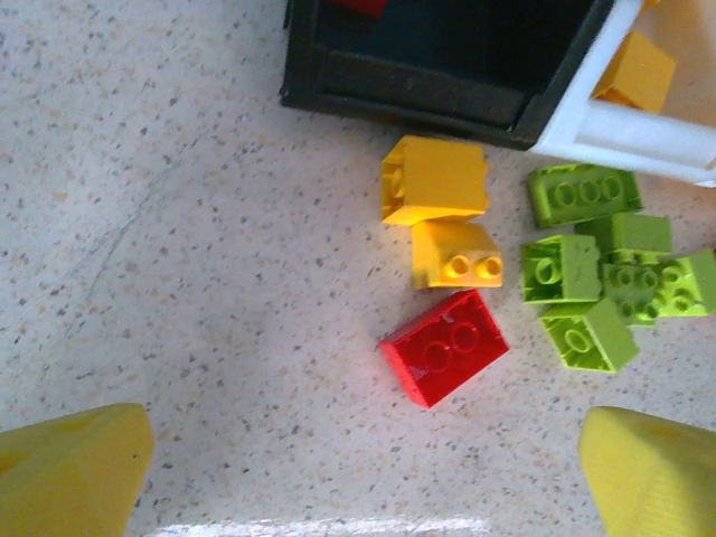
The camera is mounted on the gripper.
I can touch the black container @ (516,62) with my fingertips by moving 7.2 cm to the right, 6.6 cm up and 16.5 cm forward.
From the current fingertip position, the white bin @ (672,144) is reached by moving 15.5 cm to the right, 2.9 cm up and 15.7 cm forward.
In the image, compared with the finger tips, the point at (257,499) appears lower.
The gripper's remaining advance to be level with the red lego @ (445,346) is 8.7 cm.
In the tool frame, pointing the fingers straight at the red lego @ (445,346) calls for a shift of 3.5 cm to the right and 4.4 cm down.
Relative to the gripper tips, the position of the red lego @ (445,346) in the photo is higher.
